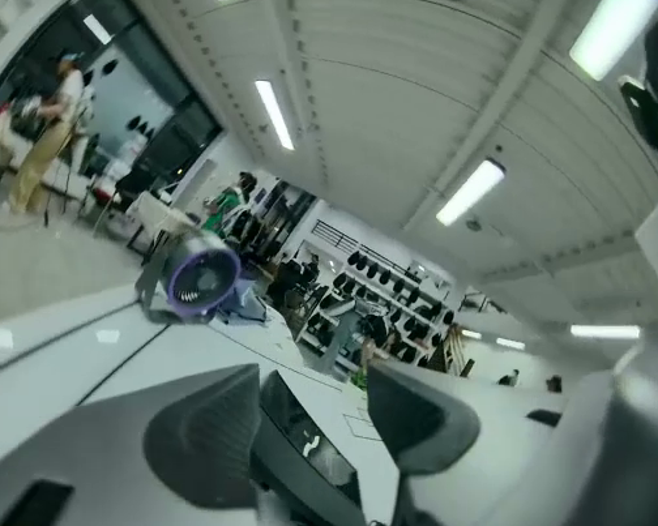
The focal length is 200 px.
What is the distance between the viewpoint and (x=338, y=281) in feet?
10.757

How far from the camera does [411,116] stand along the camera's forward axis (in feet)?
5.638

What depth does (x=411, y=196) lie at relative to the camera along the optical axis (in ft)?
9.438

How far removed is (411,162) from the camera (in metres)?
2.288

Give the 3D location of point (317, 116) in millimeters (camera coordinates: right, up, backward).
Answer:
(-121, 2044, -2417)

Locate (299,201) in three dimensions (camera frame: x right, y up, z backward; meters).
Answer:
(-0.843, 1.808, -5.631)

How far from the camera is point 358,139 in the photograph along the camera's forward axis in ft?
8.031

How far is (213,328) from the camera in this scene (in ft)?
1.278

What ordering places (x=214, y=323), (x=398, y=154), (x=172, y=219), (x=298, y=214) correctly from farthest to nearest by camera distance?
(x=298, y=214), (x=398, y=154), (x=172, y=219), (x=214, y=323)

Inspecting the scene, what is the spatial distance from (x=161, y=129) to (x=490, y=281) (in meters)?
6.503

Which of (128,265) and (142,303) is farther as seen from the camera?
(128,265)

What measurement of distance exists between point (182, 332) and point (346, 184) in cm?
383.8

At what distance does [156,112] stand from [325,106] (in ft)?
9.066

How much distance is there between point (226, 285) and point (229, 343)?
0.130 m

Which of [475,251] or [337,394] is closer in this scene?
[337,394]

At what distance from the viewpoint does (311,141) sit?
2834 mm

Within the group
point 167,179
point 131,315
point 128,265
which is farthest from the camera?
point 167,179

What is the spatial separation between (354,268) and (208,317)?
9.962ft

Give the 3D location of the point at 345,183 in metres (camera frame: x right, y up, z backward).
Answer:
(0.326, 1.530, -3.675)

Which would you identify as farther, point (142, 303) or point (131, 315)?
point (142, 303)

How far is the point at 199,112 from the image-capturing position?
2.727 m

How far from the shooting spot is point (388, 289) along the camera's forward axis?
3.249 m

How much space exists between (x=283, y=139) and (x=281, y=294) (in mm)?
2490
